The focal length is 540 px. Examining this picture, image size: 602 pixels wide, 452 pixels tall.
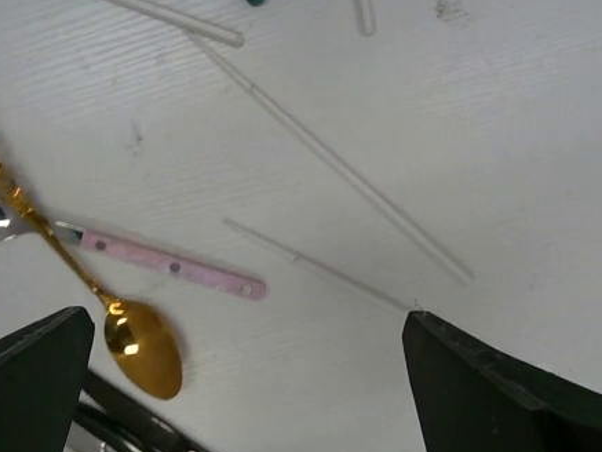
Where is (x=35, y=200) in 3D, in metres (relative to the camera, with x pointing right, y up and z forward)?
(-0.159, 0.015, 0.314)

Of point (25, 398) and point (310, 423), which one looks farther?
point (310, 423)

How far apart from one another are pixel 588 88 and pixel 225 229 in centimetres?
23.1

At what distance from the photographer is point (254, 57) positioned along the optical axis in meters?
0.311

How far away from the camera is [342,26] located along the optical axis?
1.024 ft

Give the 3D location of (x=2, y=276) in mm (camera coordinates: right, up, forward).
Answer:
(-186, -31, 321)

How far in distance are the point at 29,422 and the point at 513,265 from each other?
0.308 m

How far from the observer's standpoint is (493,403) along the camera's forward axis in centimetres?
9.3

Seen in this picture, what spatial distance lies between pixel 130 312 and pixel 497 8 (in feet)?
0.910

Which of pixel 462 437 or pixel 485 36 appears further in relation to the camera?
pixel 485 36

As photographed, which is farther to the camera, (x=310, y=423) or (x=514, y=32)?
(x=310, y=423)

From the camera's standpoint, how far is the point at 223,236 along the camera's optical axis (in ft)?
1.078

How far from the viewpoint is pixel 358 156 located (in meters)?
0.327

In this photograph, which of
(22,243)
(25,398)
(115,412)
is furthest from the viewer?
(115,412)

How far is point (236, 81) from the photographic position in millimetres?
313

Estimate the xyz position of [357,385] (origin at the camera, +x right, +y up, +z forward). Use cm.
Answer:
(3.7, -10.6, 35.5)

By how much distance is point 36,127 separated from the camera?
30.7 cm

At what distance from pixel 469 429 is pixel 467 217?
0.249m

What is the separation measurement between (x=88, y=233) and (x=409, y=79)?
0.686 ft

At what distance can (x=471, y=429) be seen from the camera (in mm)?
103

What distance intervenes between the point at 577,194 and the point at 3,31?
0.352 meters

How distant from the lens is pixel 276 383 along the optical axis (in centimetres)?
35.0

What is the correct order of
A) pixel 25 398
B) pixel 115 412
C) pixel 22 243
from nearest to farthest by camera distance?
pixel 25 398 < pixel 22 243 < pixel 115 412
